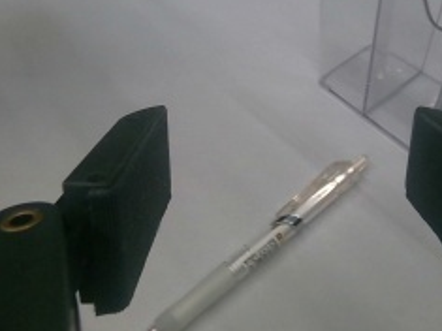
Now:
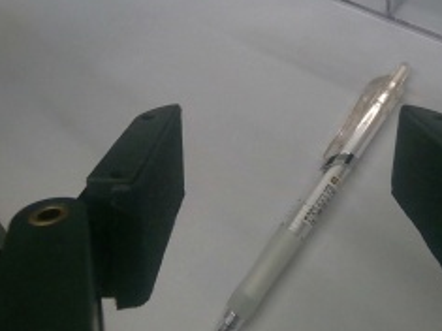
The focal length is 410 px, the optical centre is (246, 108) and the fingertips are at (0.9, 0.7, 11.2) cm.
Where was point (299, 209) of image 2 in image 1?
[243, 253]
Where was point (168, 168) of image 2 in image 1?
[151, 171]
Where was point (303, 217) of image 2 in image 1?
[244, 261]
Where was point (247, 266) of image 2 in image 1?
[182, 293]
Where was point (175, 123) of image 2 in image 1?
[160, 125]
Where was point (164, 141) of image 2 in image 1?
[146, 145]
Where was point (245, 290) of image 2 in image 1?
[174, 313]
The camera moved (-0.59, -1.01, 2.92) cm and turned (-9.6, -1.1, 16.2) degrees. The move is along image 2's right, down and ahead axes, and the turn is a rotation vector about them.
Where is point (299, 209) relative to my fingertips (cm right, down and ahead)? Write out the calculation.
Same point in image 1: (243, 253)
Lens distortion: small
Corrected for the turn = (243, 253) rotated by (9.6, 1.1, -16.2) degrees = (280, 175)
Shift in y = 175 − 209 = -34 px
Pixels from centre = 175 − 108 = 67 px
Depth = (focal length × move down − pixels from centre × move ahead) / shift = (410 × (-1.01) − 67 × 2.92) / (-34) = (-414.1 − 195.64) / (-34) = -609.74 / (-34) = 17.9 cm
Right of the camera = (x − centre x) × depth / focal length = (299 − 246) × 17.9 / 410 = 2.3 cm
Down from the camera = (y − centre y) × depth / focal length = (209 − 108) × 17.9 / 410 = 4.4 cm
From the fingertips = (right, down, depth) − fingertips = (2.3, 4.4, 17.9) − (0.9, 0.7, 11.2) = (1.4, 3.7, 6.7) cm
Would the fingertips close on that exact spot? no
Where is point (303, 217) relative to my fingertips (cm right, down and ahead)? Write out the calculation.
Same point in image 1: (244, 261)
Lens distortion: small
Corrected for the turn = (244, 261) rotated by (9.6, 1.1, -16.2) degrees = (283, 181)
Shift in y = 181 − 217 = -36 px
Pixels from centre = 181 − 108 = 73 px
Depth = (focal length × move down − pixels from centre × move ahead) / shift = (410 × (-1.01) − 73 × 2.92) / (-36) = (-414.1 − 213.16) / (-36) = -627.26 / (-36) = 17.4 cm
Right of the camera = (x − centre x) × depth / focal length = (303 − 246) × 17.4 / 410 = 2.4 cm
Down from the camera = (y − centre y) × depth / focal length = (217 − 108) × 17.4 / 410 = 4.6 cm
From the fingertips = (right, down, depth) − fingertips = (2.4, 4.6, 17.4) − (0.9, 0.7, 11.2) = (1.5, 3.9, 6.2) cm
Would the fingertips close on that exact spot? no
